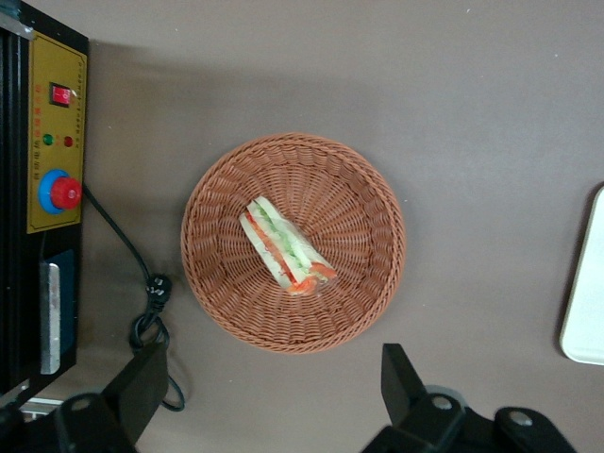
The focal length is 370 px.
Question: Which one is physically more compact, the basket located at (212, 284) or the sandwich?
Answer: the sandwich

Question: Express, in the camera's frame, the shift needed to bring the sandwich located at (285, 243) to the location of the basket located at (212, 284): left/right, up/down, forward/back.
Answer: 10.5 centimeters left, 5.9 centimeters down and 7.7 centimeters forward

